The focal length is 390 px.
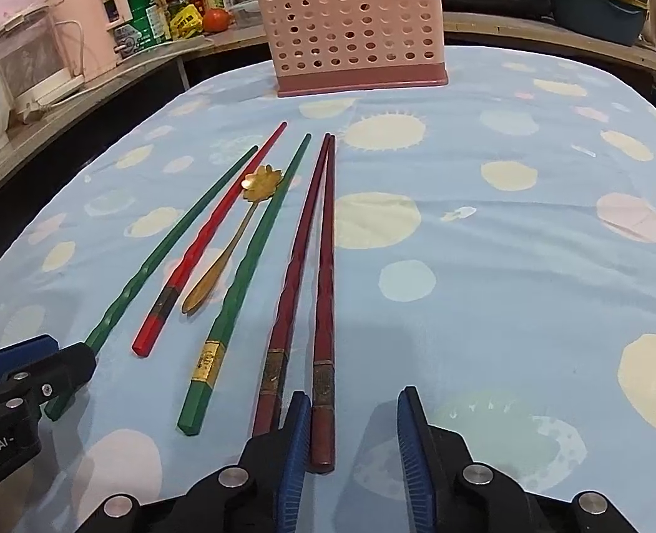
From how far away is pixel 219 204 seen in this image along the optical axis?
0.24m

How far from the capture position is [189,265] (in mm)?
198

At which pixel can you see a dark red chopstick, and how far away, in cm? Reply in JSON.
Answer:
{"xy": [322, 339], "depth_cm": 14.7}

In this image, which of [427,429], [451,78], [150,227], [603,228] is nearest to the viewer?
[427,429]

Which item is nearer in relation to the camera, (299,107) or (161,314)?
(161,314)

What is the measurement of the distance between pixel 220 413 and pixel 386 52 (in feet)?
1.17

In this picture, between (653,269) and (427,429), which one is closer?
(427,429)

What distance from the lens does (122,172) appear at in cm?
33.8

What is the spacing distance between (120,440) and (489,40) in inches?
28.31

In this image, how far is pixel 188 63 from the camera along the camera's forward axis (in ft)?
2.35

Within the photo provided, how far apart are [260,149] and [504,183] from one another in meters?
0.18

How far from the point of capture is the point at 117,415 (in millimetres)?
139

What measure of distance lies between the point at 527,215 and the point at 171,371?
18.8cm

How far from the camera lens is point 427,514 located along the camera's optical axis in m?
0.06

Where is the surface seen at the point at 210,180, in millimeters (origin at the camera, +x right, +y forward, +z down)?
(-87, 273, -64)

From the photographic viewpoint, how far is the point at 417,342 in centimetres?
14.1

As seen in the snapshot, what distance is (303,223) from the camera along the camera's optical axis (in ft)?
0.68

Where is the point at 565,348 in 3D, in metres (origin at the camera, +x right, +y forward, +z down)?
(0.089, 0.124, 0.029)
